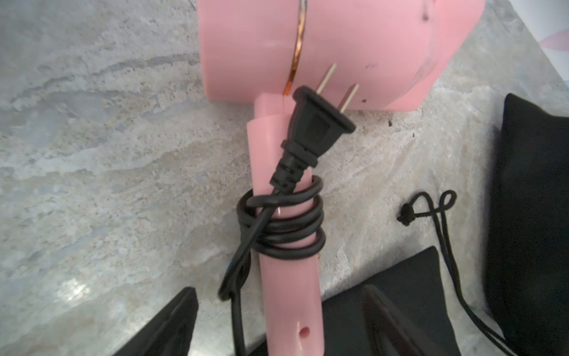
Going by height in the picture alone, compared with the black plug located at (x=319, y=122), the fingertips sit lower.
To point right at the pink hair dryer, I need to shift 4mm to the left and 98mm up.
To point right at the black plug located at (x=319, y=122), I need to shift 16mm to the right and 71mm up.
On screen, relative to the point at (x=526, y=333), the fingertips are higher.
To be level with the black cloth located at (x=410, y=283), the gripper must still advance 40mm.
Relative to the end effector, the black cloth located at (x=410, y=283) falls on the right.
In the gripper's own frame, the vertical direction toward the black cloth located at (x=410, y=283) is down.
